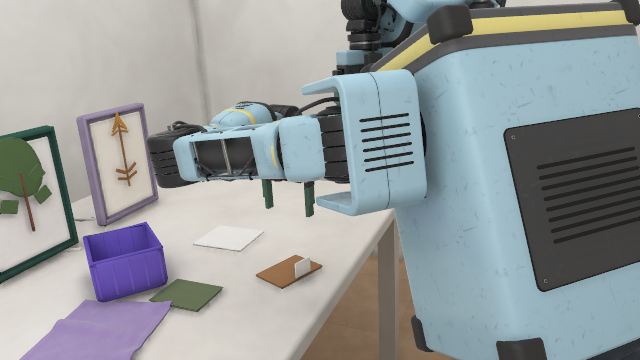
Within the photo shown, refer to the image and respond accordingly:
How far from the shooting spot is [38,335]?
1.028 m

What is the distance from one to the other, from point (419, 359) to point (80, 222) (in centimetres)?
139.6

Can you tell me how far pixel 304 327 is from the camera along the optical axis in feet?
3.311

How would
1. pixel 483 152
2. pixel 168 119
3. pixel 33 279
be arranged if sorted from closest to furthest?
pixel 483 152, pixel 33 279, pixel 168 119

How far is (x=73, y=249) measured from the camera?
1418 millimetres

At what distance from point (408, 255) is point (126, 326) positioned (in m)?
0.641

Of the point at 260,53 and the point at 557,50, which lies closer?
the point at 557,50

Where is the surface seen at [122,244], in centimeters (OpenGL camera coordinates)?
(-52.5, -17.1, -130.8)

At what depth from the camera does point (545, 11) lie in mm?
639

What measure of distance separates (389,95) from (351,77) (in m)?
0.051

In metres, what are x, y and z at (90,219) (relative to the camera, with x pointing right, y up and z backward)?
(-0.766, -0.132, -1.645)

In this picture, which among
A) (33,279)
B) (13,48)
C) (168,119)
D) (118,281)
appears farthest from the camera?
(168,119)

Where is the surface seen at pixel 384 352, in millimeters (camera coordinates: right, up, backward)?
(256, -685, -1955)

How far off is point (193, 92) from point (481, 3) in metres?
2.425

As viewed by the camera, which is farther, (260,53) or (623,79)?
(260,53)

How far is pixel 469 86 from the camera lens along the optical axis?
58.9 centimetres

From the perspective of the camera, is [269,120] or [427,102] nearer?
[427,102]

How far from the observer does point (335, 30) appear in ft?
8.529

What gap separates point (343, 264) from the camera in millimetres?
1259

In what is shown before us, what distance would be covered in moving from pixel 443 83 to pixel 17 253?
1202 mm

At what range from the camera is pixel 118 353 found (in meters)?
0.949

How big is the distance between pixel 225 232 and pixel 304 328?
554 millimetres

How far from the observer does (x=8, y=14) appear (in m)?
1.867
